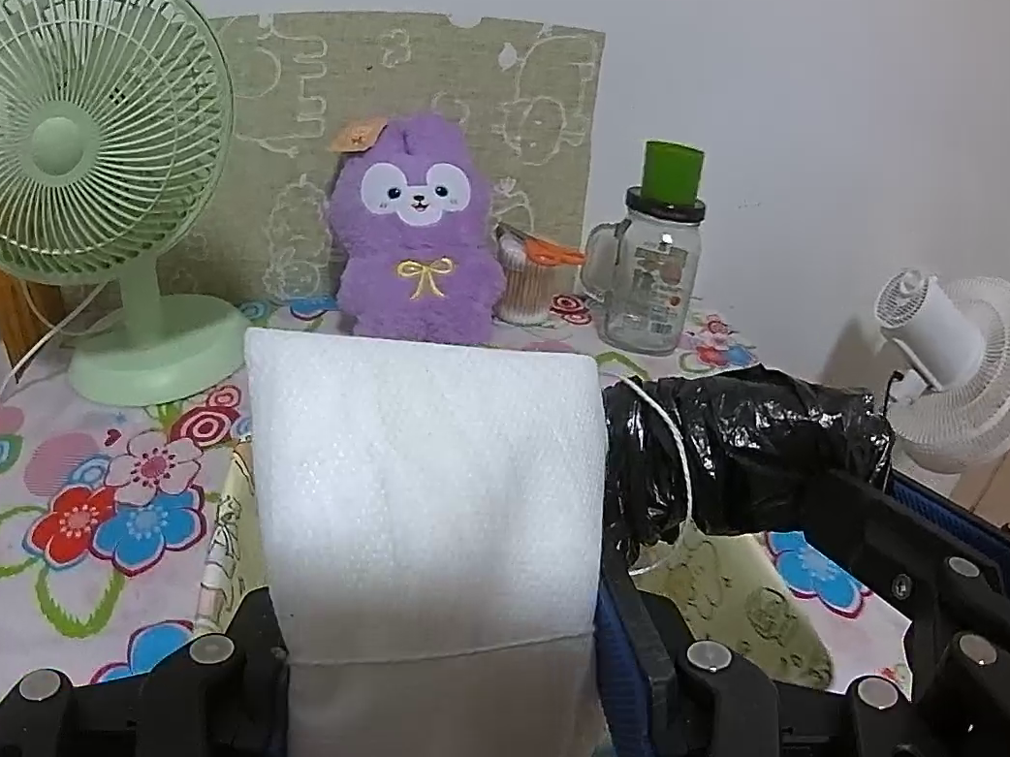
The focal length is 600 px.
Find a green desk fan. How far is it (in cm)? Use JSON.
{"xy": [79, 110], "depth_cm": 26.9}
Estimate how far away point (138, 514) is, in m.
0.324
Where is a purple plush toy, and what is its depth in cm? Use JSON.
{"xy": [408, 203], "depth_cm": 47.0}
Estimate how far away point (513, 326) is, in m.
0.558
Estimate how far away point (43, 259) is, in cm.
31.8
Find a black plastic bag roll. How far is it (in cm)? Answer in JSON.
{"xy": [758, 430], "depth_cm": 12.5}
